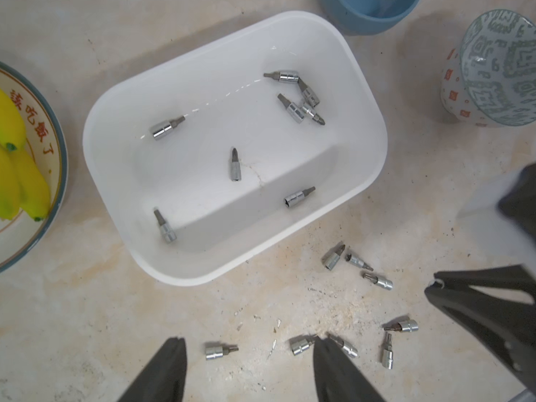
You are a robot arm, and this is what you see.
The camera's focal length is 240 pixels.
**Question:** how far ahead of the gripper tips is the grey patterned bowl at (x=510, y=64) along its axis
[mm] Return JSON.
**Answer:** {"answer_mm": 251}

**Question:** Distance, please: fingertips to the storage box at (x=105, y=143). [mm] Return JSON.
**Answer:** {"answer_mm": 191}

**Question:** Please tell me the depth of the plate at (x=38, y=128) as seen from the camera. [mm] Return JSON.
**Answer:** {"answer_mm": 230}

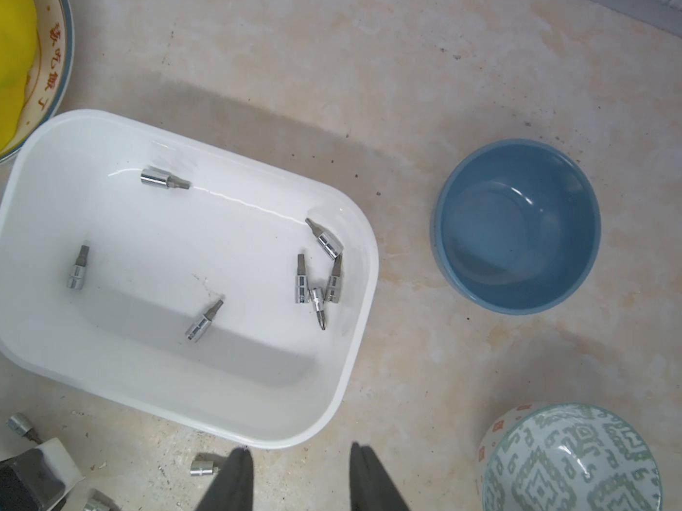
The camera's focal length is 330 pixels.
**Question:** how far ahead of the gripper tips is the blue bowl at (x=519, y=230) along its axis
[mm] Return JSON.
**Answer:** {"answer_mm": 190}

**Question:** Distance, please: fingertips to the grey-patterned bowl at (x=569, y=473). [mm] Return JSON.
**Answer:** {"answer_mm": 283}

